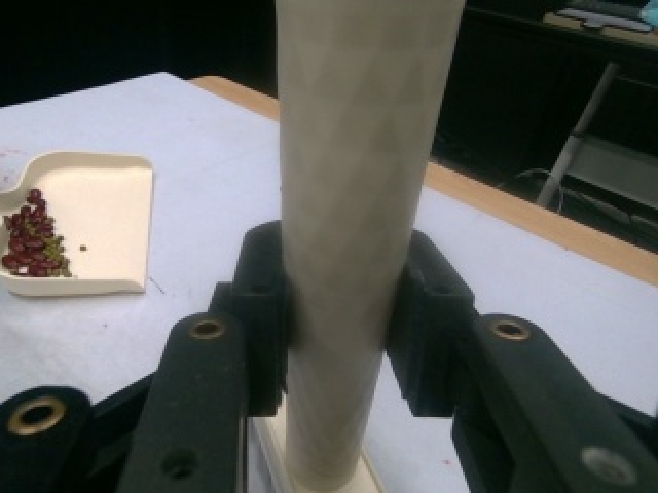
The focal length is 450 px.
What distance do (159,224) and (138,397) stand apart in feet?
1.07

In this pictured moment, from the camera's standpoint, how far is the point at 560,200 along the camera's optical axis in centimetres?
158.9

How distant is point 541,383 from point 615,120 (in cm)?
168.8

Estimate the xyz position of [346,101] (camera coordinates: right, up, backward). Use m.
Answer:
(0.002, 0.020, -0.060)

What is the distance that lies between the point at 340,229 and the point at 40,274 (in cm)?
29.9

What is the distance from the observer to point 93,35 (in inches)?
46.34

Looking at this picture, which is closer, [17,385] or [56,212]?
[17,385]

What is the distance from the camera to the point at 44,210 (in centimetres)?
34.1

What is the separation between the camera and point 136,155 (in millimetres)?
422

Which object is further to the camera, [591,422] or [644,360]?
[644,360]

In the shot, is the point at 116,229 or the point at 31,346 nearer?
the point at 31,346

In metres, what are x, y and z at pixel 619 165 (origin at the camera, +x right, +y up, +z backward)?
(0.933, 0.262, -1.505)

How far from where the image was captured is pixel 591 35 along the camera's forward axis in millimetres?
976

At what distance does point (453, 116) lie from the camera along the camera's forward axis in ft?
6.50

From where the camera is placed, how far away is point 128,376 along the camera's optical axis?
253mm

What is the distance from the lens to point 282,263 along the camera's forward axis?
86 millimetres

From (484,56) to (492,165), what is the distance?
0.42 meters

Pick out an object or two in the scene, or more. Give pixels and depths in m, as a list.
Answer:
- dustpan (87, 210): 0.360 m
